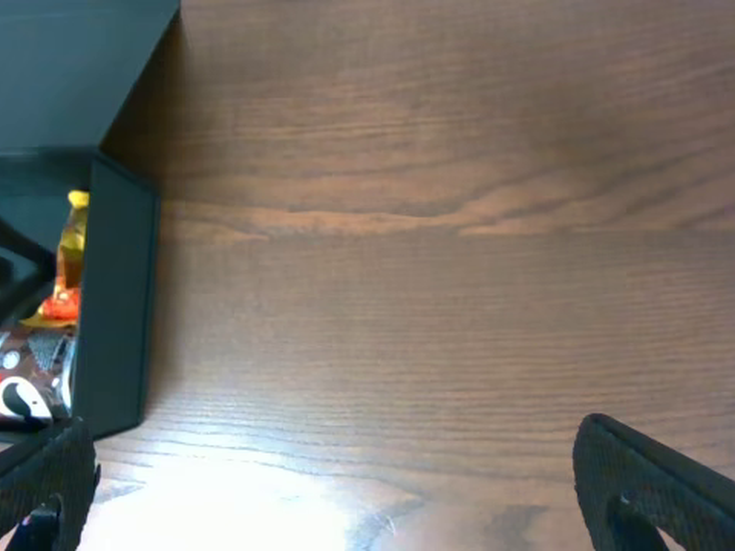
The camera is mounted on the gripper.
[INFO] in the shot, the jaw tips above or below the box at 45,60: below
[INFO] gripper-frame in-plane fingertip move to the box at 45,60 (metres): left by 0.221 and up by 0.063
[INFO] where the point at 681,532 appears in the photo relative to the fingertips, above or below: below
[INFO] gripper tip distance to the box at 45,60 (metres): 0.411
